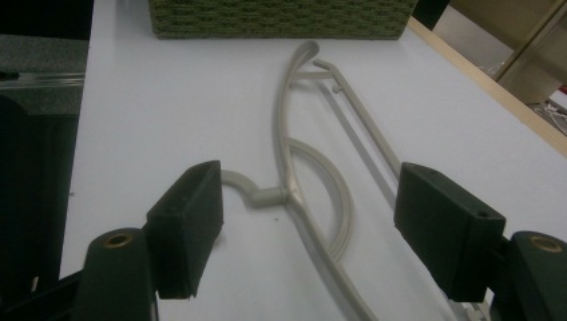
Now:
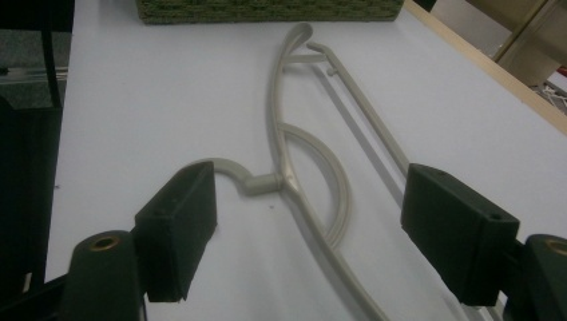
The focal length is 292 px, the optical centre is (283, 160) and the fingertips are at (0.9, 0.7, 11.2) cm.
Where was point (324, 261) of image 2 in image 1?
[326, 273]
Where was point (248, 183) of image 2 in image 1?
[254, 196]
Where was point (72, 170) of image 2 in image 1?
[86, 178]
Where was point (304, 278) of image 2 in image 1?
[306, 290]
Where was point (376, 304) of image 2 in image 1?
[375, 317]
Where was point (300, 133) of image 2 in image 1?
[305, 147]
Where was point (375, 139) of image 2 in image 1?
[377, 156]
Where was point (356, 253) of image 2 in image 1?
[357, 267]
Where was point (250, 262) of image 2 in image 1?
[255, 273]
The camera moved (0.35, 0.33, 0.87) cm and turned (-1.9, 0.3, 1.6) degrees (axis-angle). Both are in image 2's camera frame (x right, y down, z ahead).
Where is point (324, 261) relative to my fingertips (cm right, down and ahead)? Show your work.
In image 1: (326, 273)
Lens distortion: small
Corrected for the turn = (326, 273) rotated by (1.9, -0.3, -1.6) degrees = (327, 261)
Disparity in x = 327 - 324 = 3 px, too small to triangulate
Depth: about 19.4 cm
Right of the camera = (x - centre x) * depth / focal length = (324 - 283) * 19.4 / 292 = 2.7 cm
Down from the camera = (y - centre y) * depth / focal length = (261 - 160) * 19.4 / 292 = 6.7 cm
Offset = (right, down, depth) - fingertips = (2.7, 6.7, 19.4) - (0.9, 0.7, 11.2) = (1.8, 6.0, 8.2) cm
Between the fingers? no
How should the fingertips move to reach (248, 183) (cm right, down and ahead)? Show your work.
In image 1: (254, 196)
Lens distortion: small
Corrected for the turn = (254, 196) rotated by (1.9, -0.3, -1.6) degrees = (253, 187)
Disparity in x = 253 - 248 = 5 px, too small to triangulate
Depth: about 21.1 cm
Right of the camera = (x - centre x) * depth / focal length = (248 - 283) * 21.1 / 292 = -2.5 cm
Down from the camera = (y - centre y) * depth / focal length = (183 - 160) * 21.1 / 292 = 1.7 cm
Offset = (right, down, depth) - fingertips = (-2.5, 1.7, 21.1) - (0.9, 0.7, 11.2) = (-3.4, 1.0, 9.9) cm
Between the fingers? no
